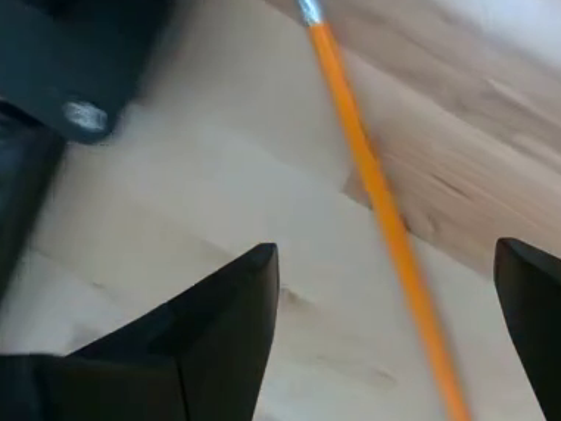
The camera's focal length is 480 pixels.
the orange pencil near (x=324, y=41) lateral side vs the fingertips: left
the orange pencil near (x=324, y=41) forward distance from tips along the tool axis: 72 mm
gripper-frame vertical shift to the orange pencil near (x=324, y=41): 44 mm up
